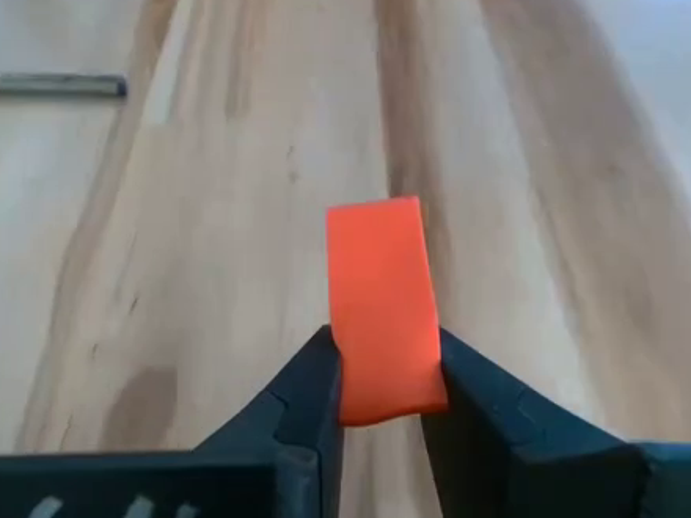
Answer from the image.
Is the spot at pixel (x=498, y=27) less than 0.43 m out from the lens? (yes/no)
yes
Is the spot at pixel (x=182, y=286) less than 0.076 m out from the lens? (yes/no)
no
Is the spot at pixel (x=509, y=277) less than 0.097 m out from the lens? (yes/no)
no
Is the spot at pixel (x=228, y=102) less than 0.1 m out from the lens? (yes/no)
no
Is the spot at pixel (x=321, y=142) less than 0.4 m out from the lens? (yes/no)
yes
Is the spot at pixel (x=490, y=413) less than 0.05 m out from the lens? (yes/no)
no
